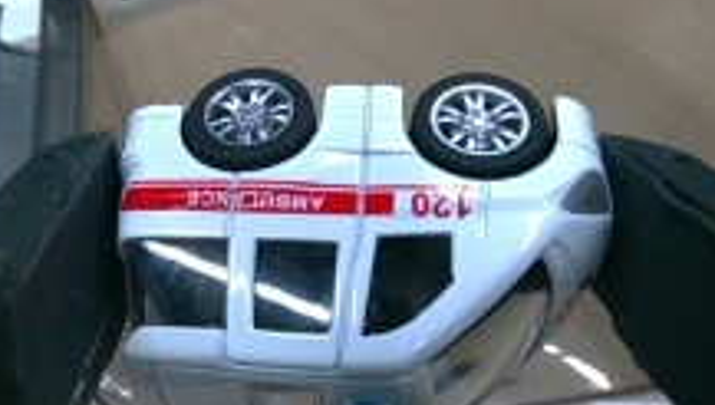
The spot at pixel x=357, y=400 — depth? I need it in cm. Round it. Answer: 8 centimetres.
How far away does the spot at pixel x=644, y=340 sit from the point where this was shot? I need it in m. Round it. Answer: 0.09 metres.
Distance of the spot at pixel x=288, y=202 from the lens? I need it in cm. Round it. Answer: 9 centimetres.
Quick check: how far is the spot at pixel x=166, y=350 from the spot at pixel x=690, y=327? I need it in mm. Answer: 57 millimetres.
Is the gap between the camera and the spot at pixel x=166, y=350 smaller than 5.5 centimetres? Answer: No.
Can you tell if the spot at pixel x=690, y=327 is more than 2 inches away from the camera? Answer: Yes.
